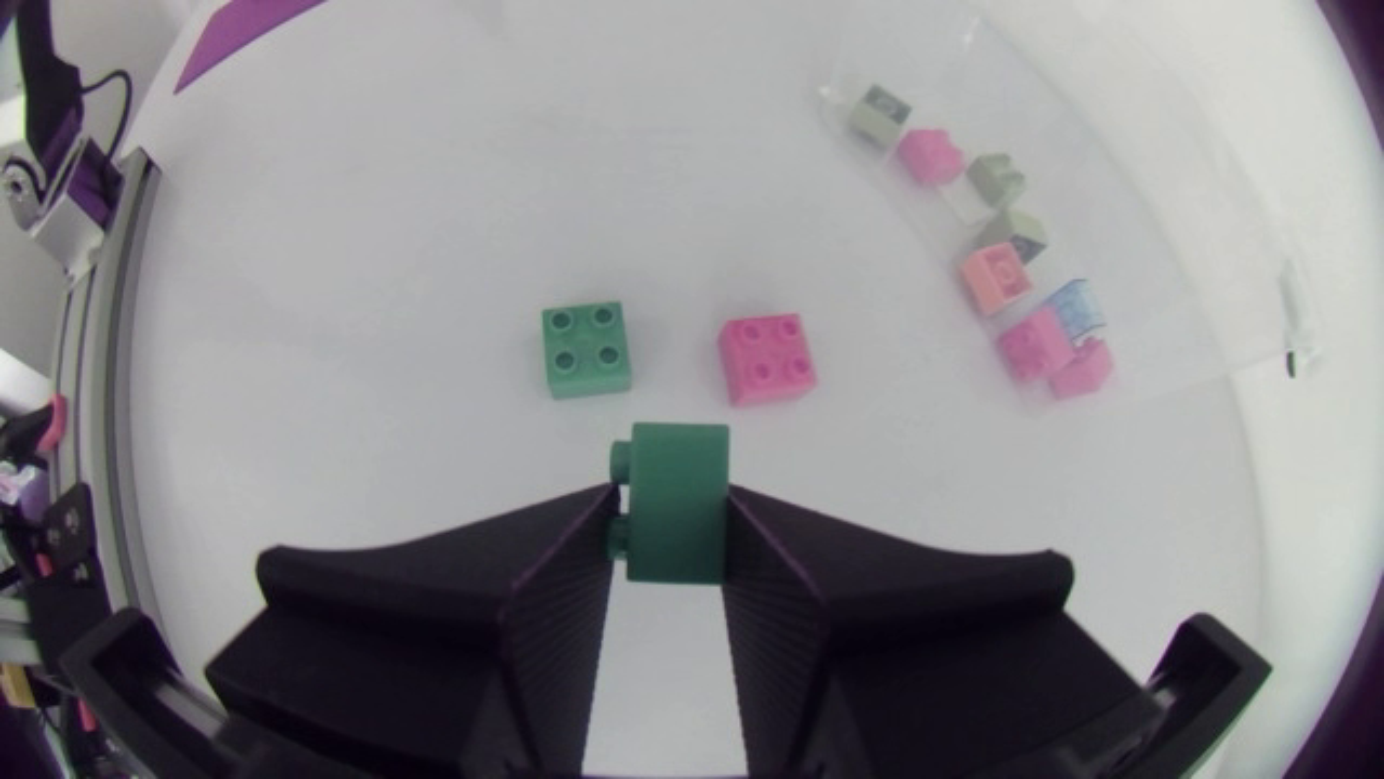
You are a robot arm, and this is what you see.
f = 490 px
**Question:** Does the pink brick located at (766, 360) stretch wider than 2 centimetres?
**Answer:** yes

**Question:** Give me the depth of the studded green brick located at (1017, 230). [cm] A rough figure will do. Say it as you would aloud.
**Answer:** twenty-one centimetres

